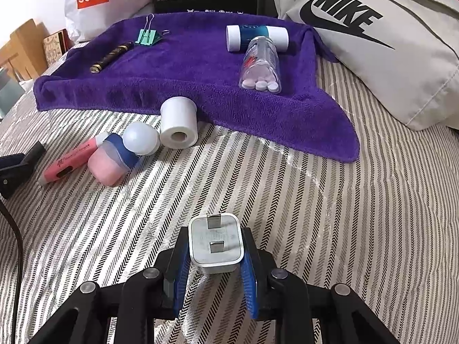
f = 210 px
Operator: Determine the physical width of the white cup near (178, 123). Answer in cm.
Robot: Somewhere near 2.7 centimetres.
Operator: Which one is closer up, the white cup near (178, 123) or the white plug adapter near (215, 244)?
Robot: It looks like the white plug adapter is nearer.
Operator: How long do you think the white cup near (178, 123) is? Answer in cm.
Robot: About 4.1 centimetres.
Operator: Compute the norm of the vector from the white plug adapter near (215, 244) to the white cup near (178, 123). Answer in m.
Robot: Just about 0.088 metres.
